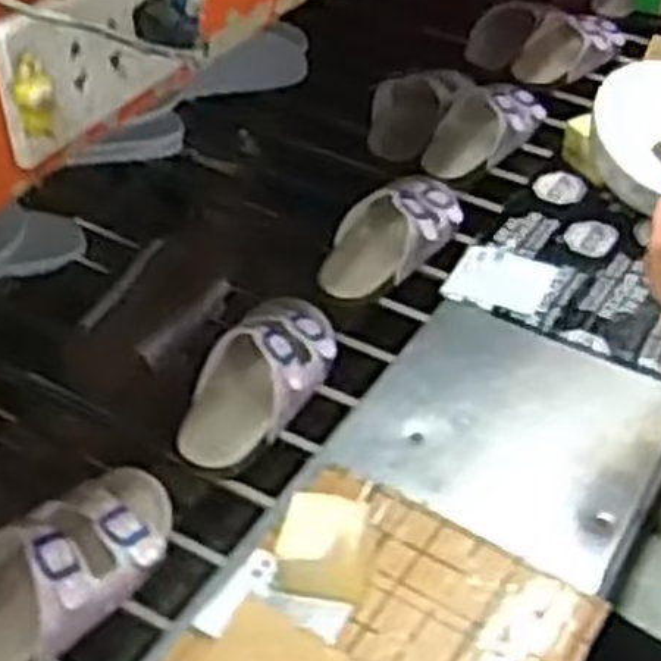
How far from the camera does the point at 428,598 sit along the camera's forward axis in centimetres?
79.6

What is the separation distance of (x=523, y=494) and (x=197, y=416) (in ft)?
0.940

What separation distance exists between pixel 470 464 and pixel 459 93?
22.24 inches

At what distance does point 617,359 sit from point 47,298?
3.482ft

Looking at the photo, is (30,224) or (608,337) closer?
(608,337)

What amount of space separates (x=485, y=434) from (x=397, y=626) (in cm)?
19.9

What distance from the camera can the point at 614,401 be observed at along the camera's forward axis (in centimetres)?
92.3

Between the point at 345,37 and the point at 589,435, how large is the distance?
1054mm

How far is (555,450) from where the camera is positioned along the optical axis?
2.955 feet

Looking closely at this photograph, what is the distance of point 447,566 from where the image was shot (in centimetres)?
81.6

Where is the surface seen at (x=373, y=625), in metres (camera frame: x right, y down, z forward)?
(0.030, 0.201, 0.781)

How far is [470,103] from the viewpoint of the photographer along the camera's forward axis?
4.241ft

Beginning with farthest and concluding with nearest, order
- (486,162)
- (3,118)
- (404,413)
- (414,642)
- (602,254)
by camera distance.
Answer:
(486,162) → (602,254) → (404,413) → (414,642) → (3,118)

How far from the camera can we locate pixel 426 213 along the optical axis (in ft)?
3.757

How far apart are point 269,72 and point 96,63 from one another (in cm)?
94.1

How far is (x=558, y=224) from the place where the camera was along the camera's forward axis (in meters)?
1.115

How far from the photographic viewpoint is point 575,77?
55.49 inches

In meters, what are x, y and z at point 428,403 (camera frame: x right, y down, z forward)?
(0.082, 0.061, 0.948)

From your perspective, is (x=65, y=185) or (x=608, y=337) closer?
(x=608, y=337)

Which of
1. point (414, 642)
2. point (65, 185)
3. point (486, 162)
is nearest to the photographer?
point (414, 642)

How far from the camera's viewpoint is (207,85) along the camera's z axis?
1422 mm

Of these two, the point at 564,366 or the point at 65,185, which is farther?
the point at 65,185

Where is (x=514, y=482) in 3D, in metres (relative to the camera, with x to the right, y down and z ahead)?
(0.145, 0.120, 0.887)
